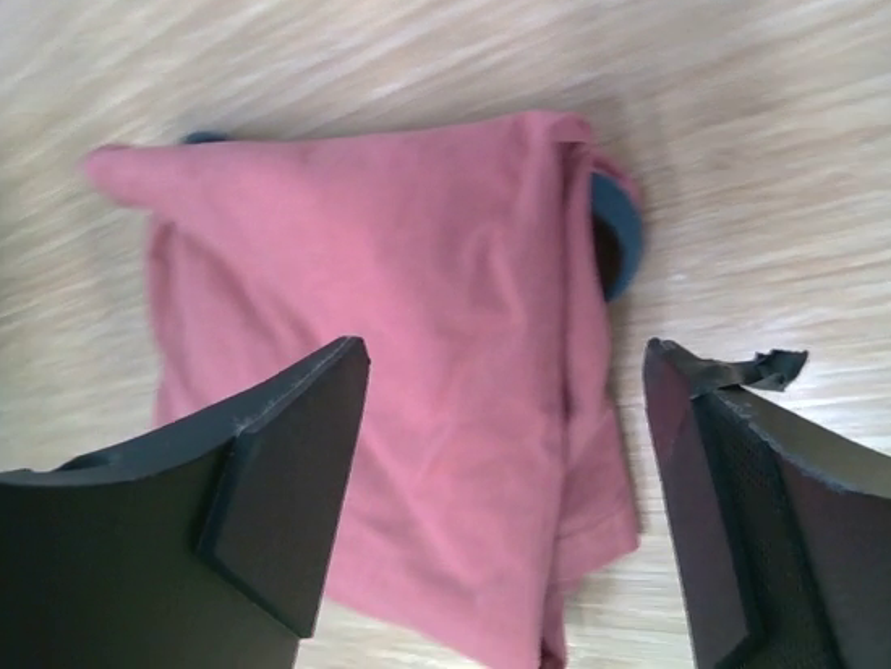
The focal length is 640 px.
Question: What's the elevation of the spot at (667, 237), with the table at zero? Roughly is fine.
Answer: 0.00 m

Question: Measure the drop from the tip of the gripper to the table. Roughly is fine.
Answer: 0.11 m

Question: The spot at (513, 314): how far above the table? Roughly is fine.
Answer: 0.04 m

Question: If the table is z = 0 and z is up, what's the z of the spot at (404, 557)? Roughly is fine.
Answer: 0.04 m

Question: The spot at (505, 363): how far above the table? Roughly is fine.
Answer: 0.04 m

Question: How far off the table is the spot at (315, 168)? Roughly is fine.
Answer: 0.04 m

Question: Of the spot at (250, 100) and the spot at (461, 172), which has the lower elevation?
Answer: the spot at (250, 100)

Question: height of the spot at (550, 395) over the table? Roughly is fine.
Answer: 0.03 m

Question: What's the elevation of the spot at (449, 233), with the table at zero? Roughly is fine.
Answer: 0.04 m

